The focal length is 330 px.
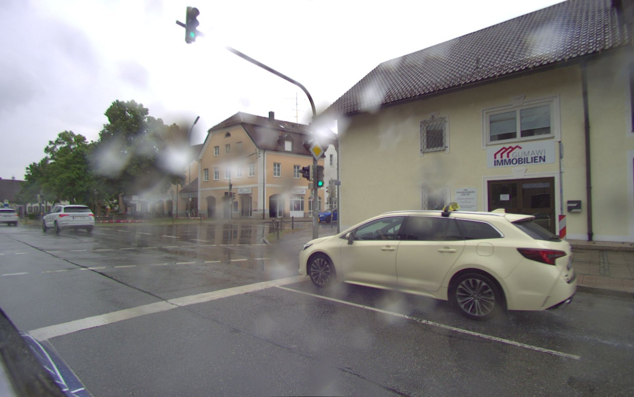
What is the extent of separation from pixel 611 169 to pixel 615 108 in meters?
1.89

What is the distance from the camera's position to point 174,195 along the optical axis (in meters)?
49.1

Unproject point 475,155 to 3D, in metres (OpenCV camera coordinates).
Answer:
(6.59, -1.63, 13.31)

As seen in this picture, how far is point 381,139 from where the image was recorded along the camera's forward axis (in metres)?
16.2

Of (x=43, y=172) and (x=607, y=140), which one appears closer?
(x=607, y=140)

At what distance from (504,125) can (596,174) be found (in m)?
3.38

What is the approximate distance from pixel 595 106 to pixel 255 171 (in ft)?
105

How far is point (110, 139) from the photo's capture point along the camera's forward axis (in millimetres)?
36643

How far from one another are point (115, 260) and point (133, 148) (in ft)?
97.3

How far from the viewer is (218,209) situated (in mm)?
42570

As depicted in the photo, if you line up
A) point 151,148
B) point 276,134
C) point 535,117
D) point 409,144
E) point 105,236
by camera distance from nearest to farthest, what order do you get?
1. point 535,117
2. point 409,144
3. point 105,236
4. point 151,148
5. point 276,134

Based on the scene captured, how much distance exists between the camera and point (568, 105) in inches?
446

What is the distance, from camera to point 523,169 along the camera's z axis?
12166 millimetres

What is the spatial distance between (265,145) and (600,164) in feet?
107

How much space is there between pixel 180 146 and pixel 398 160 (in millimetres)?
33334

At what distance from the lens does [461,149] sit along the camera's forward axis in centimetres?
1369

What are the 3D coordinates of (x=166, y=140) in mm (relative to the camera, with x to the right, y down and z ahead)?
(-16808, -6385, 37963)

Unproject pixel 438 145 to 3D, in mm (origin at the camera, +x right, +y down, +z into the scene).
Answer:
(5664, -2282, 14803)

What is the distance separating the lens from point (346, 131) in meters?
17.7

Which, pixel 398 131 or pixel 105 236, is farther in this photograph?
pixel 105 236

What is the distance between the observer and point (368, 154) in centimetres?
1677

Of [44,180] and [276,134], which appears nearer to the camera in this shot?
[276,134]

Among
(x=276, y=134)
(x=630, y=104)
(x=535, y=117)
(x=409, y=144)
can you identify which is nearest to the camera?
(x=630, y=104)
